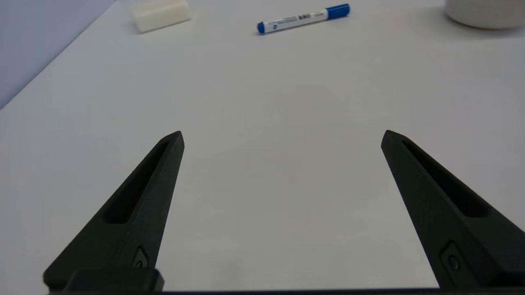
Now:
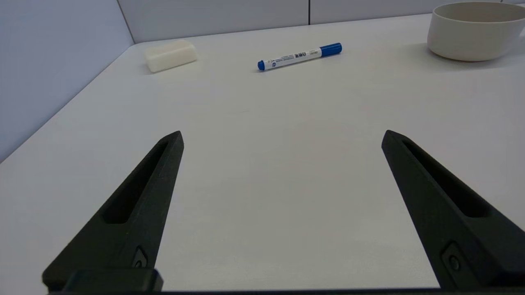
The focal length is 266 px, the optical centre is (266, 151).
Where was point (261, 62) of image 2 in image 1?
[260, 24]
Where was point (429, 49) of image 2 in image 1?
[445, 13]
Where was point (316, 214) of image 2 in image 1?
[317, 197]
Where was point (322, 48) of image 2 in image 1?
[328, 9]
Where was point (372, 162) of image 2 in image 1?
[378, 141]
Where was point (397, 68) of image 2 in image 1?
[409, 35]
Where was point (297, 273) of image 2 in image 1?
[298, 259]
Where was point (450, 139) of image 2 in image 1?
[461, 117]
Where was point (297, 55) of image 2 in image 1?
[300, 17]
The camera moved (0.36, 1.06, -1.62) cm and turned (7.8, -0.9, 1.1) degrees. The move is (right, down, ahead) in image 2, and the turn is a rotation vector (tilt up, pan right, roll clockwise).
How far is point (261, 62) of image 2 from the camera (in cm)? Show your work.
Same point in image 1: (260, 24)
Lens distortion: small
Corrected for the turn = (260, 24) rotated by (-7.8, 0.9, -1.1) degrees = (262, 66)
Disparity in y = 66 - 62 = 4 px, too small to triangulate
Depth by eye ≈ 41.2 cm
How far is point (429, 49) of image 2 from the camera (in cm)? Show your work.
Same point in image 1: (445, 13)
Lens distortion: small
Corrected for the turn = (445, 13) rotated by (-7.8, 0.9, -1.1) degrees = (438, 52)
Disparity in x = 438 - 429 = 9 px, too small to triangulate
Depth by eye ≈ 42.1 cm
